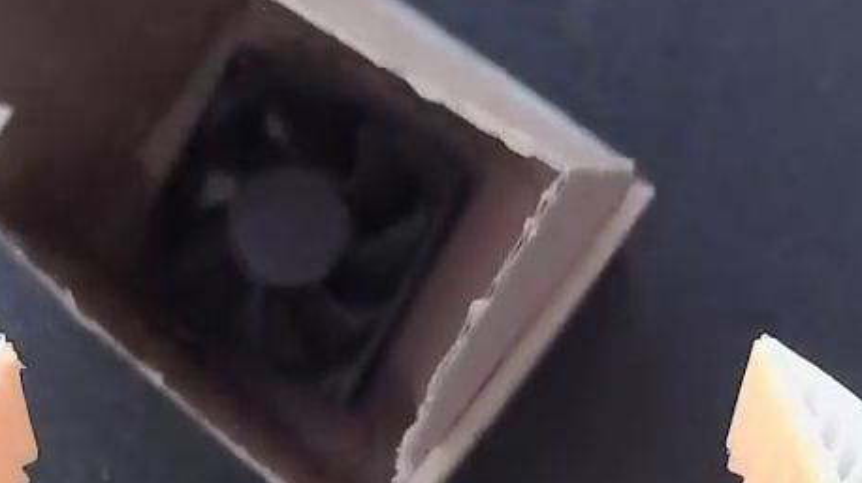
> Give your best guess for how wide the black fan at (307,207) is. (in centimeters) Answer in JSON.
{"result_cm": 9.2}
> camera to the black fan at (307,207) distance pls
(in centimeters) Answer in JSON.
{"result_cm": 34.8}
